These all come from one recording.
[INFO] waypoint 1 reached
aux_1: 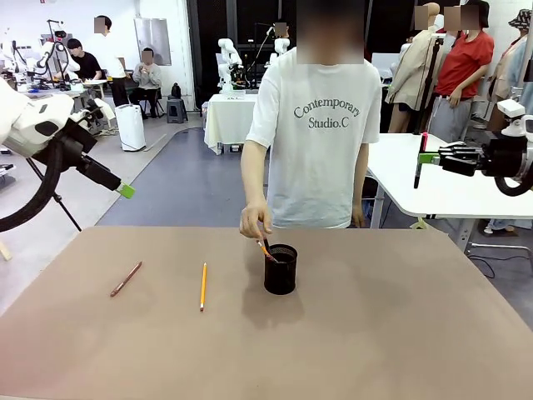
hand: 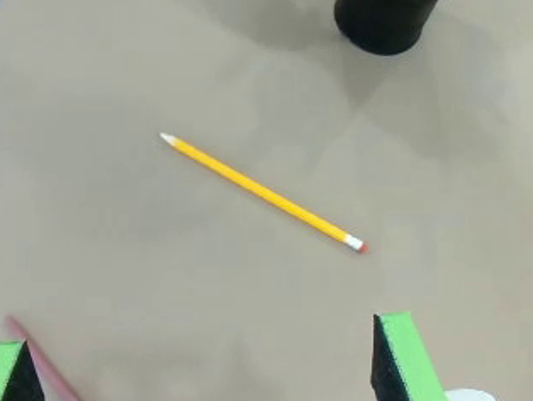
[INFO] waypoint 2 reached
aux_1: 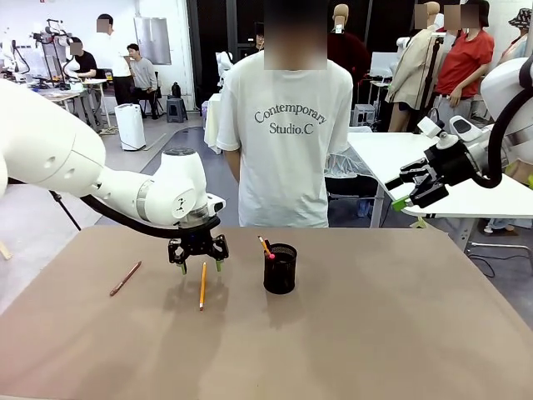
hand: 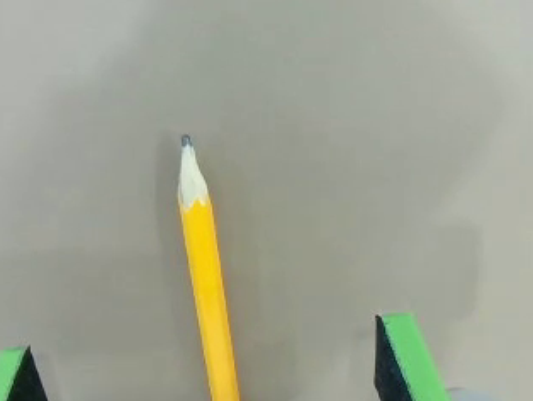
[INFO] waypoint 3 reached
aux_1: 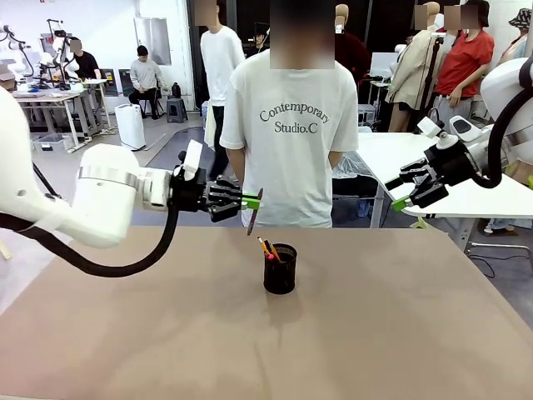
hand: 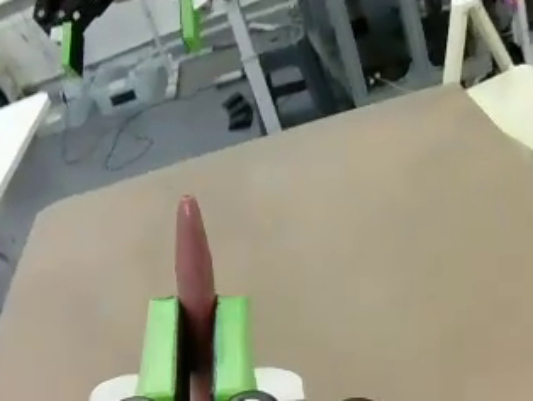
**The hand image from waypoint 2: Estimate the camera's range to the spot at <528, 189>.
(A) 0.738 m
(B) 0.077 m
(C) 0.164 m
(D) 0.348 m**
(C) 0.164 m

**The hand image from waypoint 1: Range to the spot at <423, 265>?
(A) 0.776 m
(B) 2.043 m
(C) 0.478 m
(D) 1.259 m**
(C) 0.478 m

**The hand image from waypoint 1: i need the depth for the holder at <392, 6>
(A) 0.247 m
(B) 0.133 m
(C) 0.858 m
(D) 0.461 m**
(D) 0.461 m

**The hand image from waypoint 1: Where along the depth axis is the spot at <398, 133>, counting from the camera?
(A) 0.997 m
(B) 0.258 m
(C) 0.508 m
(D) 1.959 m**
(C) 0.508 m

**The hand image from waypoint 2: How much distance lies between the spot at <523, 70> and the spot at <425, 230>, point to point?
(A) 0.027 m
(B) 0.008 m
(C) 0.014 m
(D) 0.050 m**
(D) 0.050 m

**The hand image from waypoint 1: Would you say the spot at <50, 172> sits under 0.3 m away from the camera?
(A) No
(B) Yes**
(A) No

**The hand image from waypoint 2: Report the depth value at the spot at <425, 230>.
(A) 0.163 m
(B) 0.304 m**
(A) 0.163 m

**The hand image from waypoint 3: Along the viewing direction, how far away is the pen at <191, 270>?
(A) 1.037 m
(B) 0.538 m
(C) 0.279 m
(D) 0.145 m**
(D) 0.145 m

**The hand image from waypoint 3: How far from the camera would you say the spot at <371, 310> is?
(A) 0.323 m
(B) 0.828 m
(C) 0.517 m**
(C) 0.517 m

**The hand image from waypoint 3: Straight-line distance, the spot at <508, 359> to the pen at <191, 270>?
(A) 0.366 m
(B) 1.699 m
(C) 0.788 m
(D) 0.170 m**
(A) 0.366 m

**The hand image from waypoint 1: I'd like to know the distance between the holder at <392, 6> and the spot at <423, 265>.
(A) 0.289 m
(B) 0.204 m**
(B) 0.204 m

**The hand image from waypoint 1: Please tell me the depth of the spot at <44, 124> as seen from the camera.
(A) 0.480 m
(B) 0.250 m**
(A) 0.480 m

